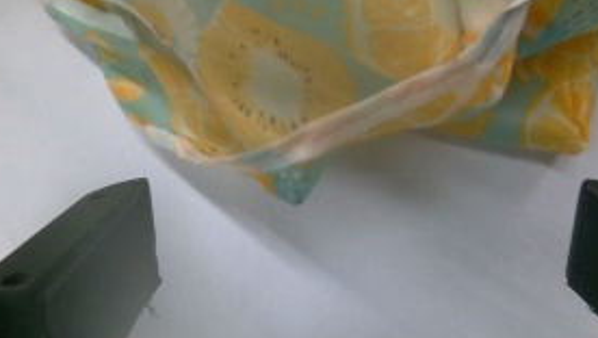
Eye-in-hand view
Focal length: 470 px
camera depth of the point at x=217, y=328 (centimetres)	17
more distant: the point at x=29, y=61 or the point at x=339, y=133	point at x=29, y=61
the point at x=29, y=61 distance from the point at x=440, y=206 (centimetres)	18
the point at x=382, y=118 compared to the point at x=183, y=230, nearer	point at x=382, y=118
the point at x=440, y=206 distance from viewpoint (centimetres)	16
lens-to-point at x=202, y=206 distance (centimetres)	18
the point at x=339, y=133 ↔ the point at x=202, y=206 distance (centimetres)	9
